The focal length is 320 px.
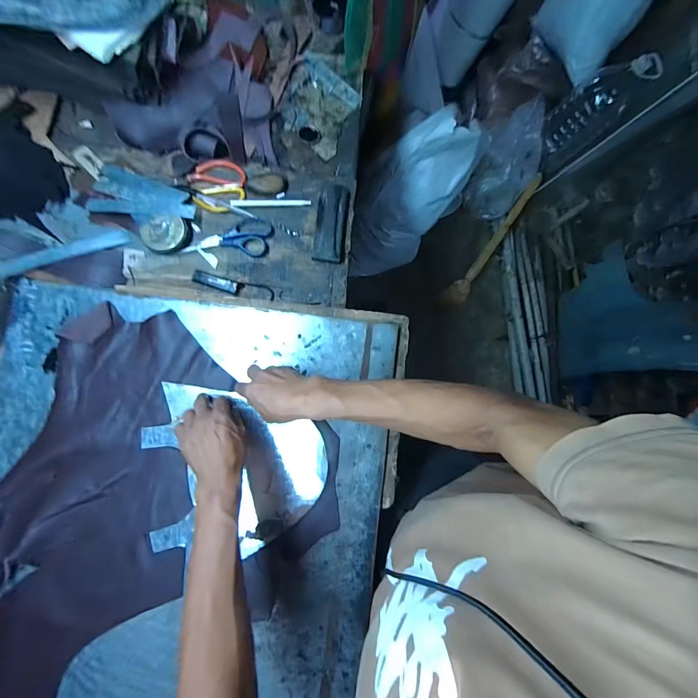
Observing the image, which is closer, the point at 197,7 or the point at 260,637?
the point at 260,637

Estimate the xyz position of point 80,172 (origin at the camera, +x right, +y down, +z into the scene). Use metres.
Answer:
(-0.486, -0.320, 0.583)

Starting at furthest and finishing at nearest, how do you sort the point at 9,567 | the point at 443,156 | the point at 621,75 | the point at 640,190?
the point at 640,190 > the point at 621,75 > the point at 443,156 > the point at 9,567

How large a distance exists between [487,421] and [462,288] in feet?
4.181

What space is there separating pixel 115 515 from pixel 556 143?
1.769 metres

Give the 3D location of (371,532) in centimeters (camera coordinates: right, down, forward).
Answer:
(3.6, 28.8, 50.6)

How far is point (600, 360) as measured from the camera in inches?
53.11

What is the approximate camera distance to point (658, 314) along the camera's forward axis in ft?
3.834

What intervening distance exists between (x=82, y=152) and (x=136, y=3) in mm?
253

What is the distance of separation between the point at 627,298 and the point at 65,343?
1734mm

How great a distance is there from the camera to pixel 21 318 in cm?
52.2

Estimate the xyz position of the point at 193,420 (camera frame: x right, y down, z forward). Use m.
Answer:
(-0.213, 0.098, 0.443)

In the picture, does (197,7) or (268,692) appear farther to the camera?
(197,7)

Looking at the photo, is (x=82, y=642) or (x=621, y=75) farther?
(x=621, y=75)

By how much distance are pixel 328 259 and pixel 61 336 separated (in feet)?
1.495

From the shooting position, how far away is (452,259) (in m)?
1.475

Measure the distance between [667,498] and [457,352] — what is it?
1.244m

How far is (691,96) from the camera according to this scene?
3.185ft

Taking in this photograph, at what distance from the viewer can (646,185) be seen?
1173mm

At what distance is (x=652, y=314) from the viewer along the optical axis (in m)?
1.190

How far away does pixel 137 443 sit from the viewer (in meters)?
0.510

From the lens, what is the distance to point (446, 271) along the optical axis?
4.774 ft

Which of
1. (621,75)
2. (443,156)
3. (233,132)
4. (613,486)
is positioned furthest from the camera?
(621,75)
